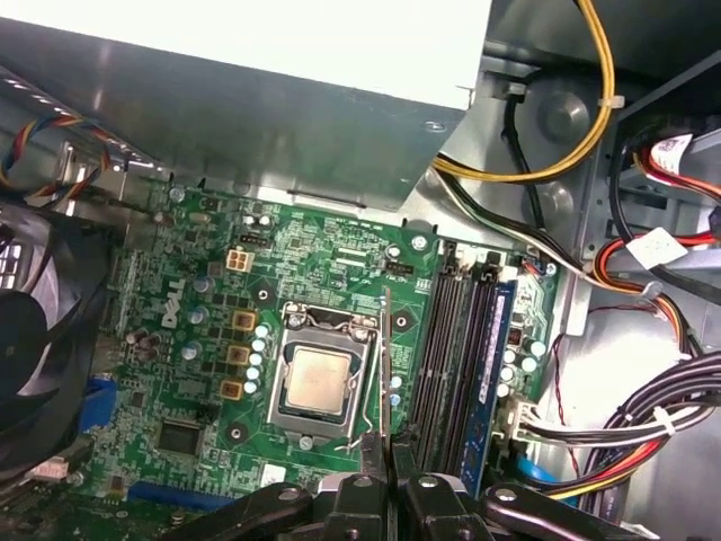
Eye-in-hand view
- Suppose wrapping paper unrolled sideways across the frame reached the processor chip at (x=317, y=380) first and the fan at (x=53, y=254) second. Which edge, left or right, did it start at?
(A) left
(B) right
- B
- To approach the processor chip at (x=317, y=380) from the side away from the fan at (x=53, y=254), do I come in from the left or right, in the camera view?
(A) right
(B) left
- A
